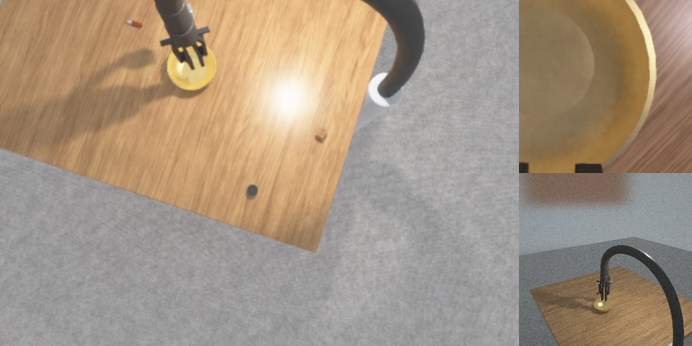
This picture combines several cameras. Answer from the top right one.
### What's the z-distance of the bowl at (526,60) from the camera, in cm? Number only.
16.7

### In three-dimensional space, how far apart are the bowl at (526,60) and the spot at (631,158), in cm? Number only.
9.8

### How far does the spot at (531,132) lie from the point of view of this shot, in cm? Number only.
17.5

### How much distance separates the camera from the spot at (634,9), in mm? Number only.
130

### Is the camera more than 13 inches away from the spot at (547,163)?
no

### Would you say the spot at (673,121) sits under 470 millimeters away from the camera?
yes

